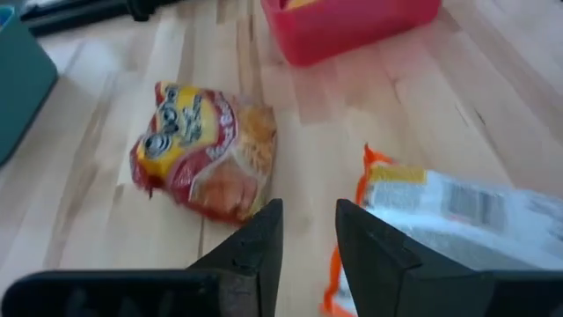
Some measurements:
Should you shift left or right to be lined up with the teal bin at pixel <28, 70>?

left

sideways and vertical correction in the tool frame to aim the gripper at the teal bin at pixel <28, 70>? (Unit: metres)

0.312 m to the left, 0.043 m up

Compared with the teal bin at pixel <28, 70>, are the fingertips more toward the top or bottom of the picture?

bottom

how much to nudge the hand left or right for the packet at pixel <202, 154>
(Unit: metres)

0.068 m to the left

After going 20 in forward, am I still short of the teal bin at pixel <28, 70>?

no

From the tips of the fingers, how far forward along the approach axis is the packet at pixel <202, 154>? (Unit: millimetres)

roughly 95 mm

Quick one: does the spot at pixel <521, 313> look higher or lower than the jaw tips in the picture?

lower

